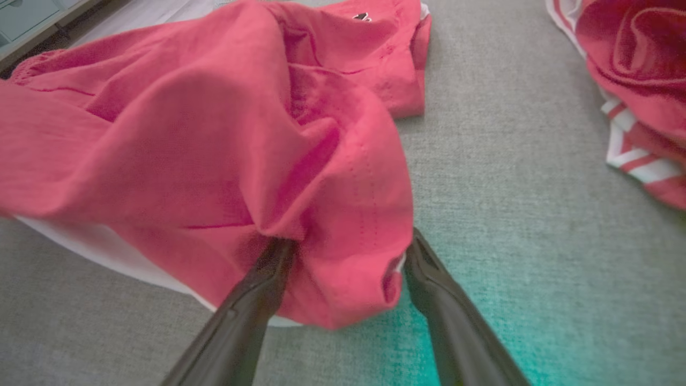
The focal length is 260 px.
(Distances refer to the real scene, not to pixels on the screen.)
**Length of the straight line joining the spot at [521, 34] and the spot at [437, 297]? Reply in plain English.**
approx 0.180 m

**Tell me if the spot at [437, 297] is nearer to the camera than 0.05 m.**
No

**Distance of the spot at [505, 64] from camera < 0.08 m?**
No

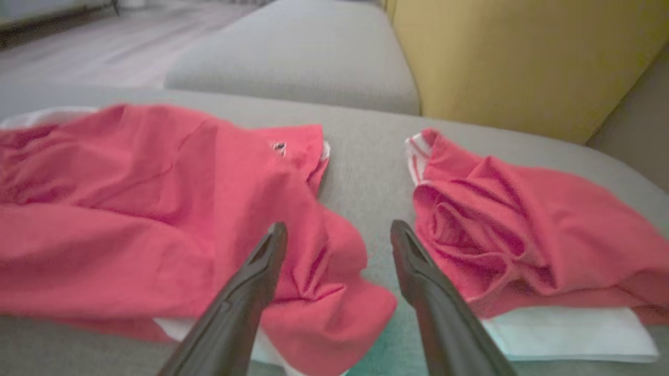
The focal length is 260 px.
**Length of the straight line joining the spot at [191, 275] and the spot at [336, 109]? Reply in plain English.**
approx 0.284 m

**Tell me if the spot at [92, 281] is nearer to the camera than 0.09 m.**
No

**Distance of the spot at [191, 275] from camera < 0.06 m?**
No

